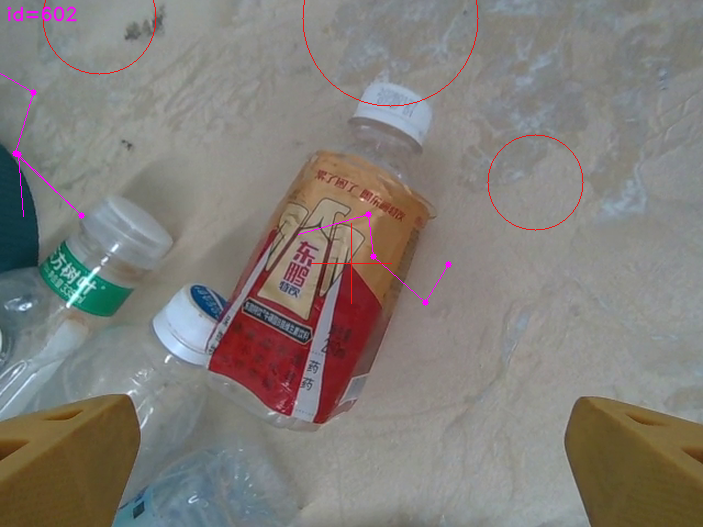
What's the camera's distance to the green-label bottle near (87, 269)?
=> 20.1cm
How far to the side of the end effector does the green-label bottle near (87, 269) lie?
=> left 12.4cm
